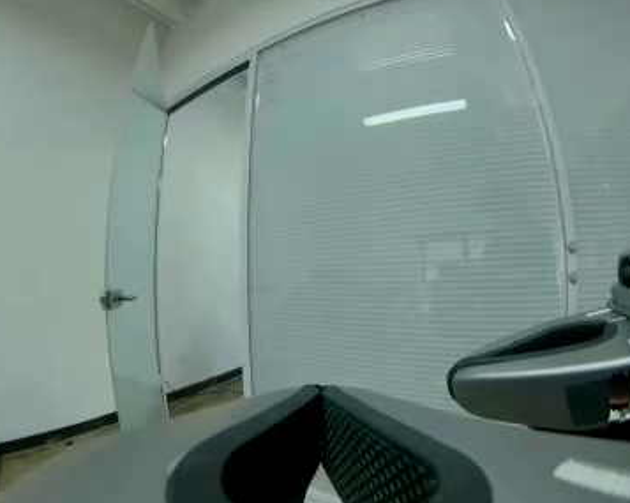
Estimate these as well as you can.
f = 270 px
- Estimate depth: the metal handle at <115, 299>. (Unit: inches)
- 33.8 in
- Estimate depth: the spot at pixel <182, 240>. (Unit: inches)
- 64.2 in
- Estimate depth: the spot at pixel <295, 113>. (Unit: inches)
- 42.9 in
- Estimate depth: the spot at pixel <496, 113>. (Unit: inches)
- 28.6 in
